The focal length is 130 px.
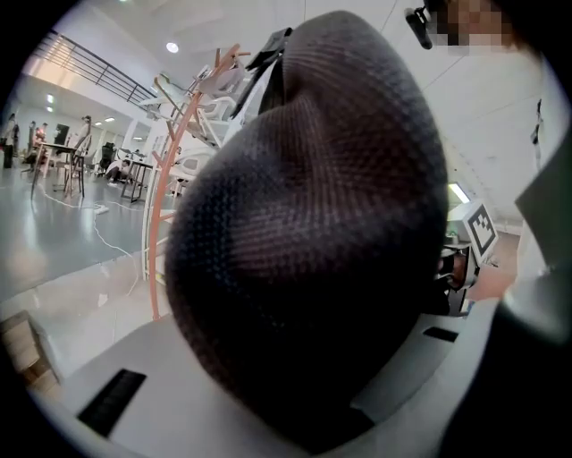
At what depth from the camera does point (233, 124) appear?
2.333 feet

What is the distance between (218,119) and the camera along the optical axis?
738 millimetres

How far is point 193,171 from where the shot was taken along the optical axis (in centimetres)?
80.7
